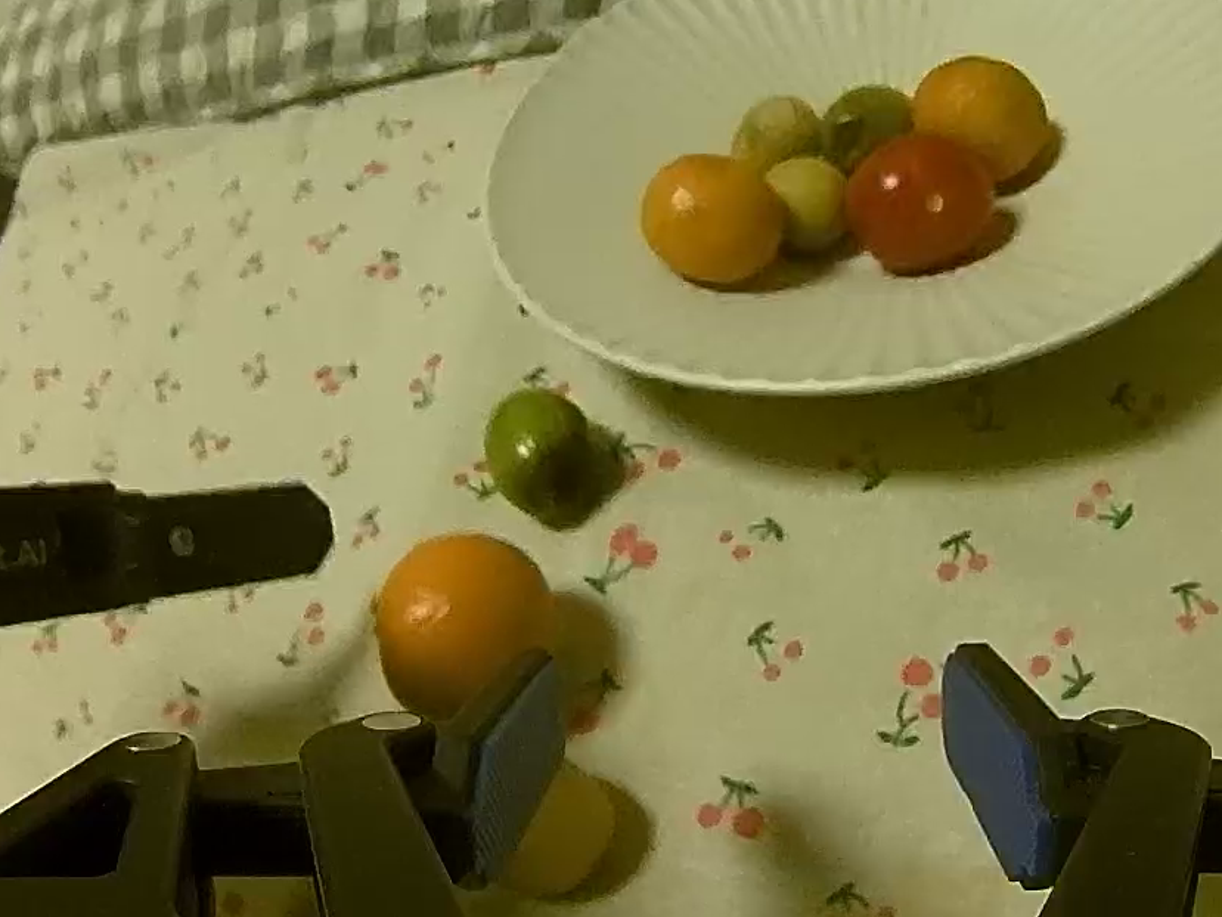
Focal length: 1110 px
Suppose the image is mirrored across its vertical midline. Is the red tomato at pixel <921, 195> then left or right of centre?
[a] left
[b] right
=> [a] left
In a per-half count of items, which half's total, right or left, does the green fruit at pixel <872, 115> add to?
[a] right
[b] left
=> [a] right
